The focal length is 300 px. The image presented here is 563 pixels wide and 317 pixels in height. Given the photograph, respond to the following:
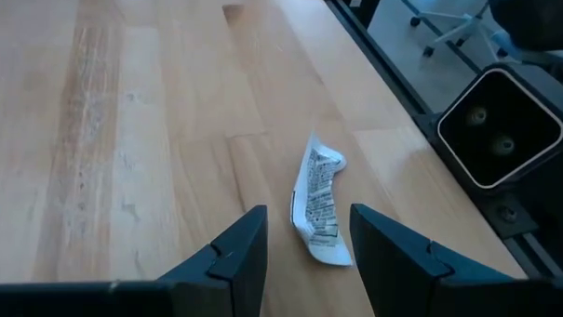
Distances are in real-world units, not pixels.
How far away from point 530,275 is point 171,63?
20.7cm

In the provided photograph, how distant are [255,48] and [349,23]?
0.331 feet

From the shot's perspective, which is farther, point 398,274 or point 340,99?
point 340,99

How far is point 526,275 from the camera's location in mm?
126

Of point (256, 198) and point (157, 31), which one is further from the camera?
point (157, 31)

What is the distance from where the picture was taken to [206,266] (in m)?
0.063

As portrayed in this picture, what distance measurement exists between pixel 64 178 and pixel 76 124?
0.102 ft

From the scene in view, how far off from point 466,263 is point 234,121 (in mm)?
119

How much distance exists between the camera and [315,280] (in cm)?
11.1

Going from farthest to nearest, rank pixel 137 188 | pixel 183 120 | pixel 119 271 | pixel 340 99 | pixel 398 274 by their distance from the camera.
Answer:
pixel 340 99 > pixel 183 120 > pixel 137 188 > pixel 119 271 > pixel 398 274

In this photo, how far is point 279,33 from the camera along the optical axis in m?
0.217

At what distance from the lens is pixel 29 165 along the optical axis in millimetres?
121

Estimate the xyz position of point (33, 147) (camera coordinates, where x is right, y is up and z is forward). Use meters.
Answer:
(-0.106, 0.005, 0.126)

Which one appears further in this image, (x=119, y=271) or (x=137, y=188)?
(x=137, y=188)

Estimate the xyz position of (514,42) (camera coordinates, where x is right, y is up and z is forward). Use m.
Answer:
(0.443, 0.222, 0.574)

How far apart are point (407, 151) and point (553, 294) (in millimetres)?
132

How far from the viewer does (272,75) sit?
0.185 m

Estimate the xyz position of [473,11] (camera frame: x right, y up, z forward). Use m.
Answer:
(1.438, 1.103, 2.260)

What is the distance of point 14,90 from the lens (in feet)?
0.473

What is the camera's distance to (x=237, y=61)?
0.188 metres

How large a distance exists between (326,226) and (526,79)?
101 mm

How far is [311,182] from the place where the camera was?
13.1 centimetres

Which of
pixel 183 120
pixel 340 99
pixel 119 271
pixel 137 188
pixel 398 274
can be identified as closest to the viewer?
pixel 398 274
